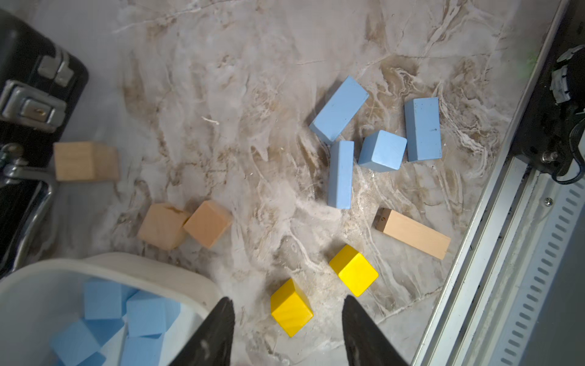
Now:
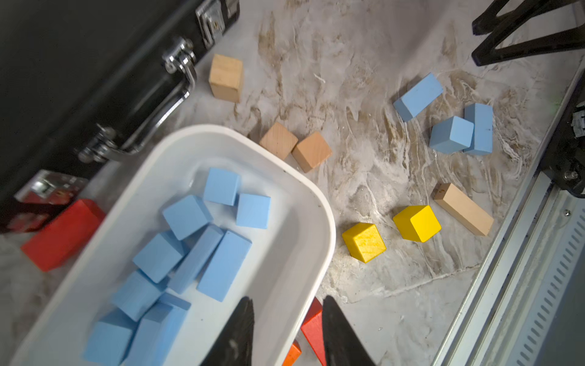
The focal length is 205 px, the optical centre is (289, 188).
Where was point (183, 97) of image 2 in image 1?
[46, 197]
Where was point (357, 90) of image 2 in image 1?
[261, 121]
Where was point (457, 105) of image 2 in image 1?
[394, 104]
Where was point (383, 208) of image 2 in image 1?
[315, 255]
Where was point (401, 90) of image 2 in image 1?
[318, 105]
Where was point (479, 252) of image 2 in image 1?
[439, 273]
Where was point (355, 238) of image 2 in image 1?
[273, 313]
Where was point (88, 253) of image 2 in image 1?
out of view
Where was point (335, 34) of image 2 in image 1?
[219, 56]
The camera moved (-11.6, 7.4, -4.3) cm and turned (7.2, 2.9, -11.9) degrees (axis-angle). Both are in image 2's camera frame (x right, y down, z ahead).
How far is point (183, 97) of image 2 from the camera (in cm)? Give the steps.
Match in image 1: (46, 197)
Lens distortion: small
Corrected for the turn = (46, 197) rotated by (-7.2, -2.9, 11.9) degrees = (21, 169)
Parallax in x = 21 - 183 = -162 px
Pixels from centre = 21 - 289 = -268 px
Depth = (focal length × move right - pixels from centre × move ahead) / parallax = (205 × (-11.6) - (-268) × (-4.3)) / (-162) = (-2378 - 1152.4) / (-162) = -3530.4 / (-162) = 21.8 cm
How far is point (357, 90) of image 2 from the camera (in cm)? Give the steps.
Match in image 1: (261, 121)
Lens distortion: small
Corrected for the turn = (261, 121) rotated by (-7.2, -2.9, 11.9) degrees = (263, 143)
Parallax in x = 263 - 357 = -94 px
Pixels from centre = 263 - 289 = -26 px
Depth = (focal length × move right - pixels from centre × move ahead) / parallax = (205 × (-11.6) - (-26) × (-4.3)) / (-94) = (-2378 - 111.8) / (-94) = -2489.8 / (-94) = 26.5 cm
